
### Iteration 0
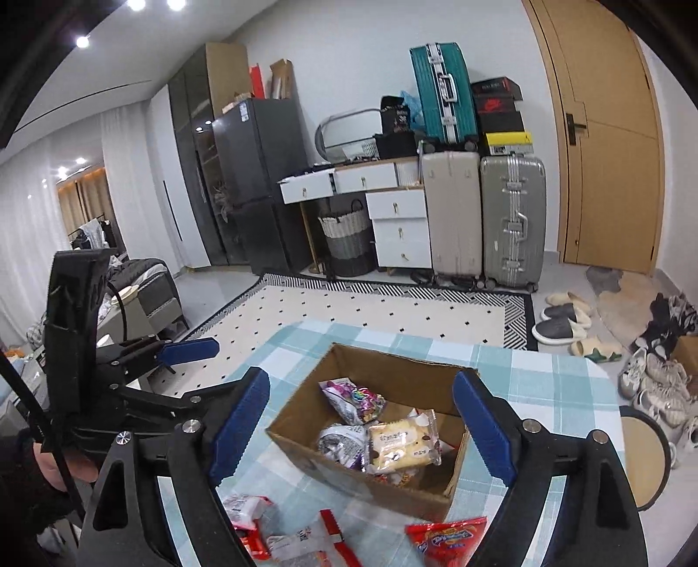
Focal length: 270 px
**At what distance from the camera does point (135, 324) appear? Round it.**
roughly 1.0 m

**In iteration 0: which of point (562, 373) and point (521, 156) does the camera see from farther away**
point (521, 156)

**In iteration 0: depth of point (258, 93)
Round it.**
roughly 1.7 m


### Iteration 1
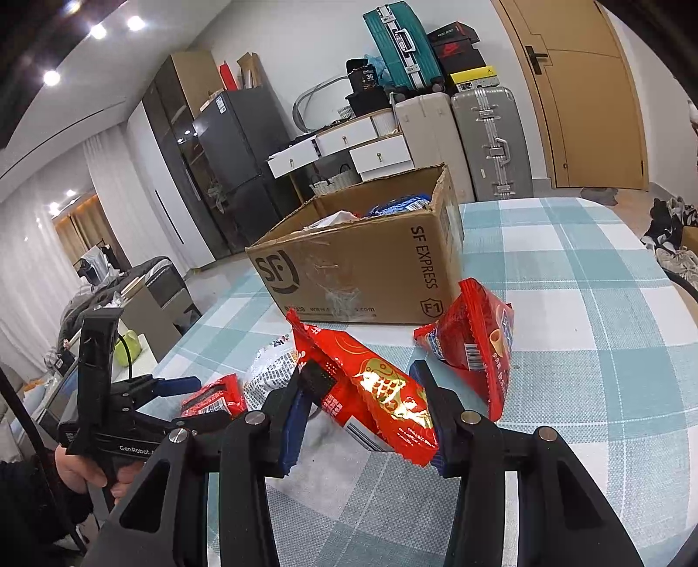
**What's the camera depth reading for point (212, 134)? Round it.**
roughly 1.7 m

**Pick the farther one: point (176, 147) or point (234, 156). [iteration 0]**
point (176, 147)


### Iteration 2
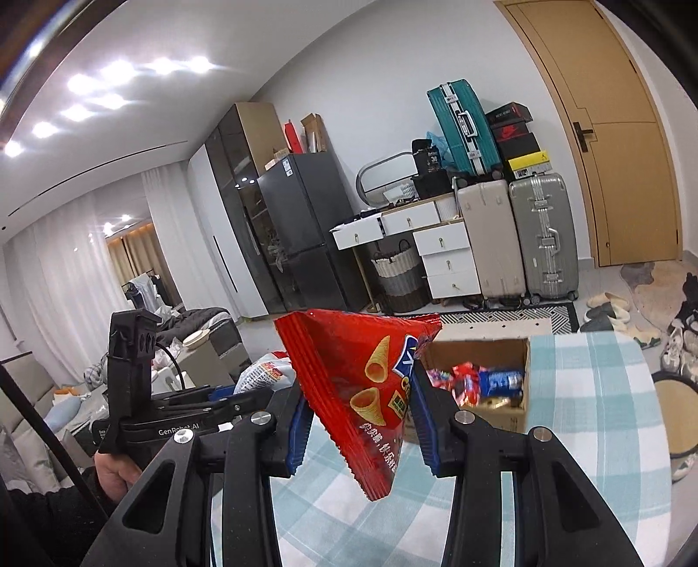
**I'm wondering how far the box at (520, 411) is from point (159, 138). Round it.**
roughly 3.7 m

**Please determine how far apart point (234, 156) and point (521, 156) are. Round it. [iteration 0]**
roughly 2.1 m

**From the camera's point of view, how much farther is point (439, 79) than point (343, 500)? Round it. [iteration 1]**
roughly 0.9 m

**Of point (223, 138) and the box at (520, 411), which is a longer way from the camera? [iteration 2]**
point (223, 138)

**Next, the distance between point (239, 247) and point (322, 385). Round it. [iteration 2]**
roughly 3.3 m

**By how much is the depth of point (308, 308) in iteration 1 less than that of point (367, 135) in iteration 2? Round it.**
1.7 m

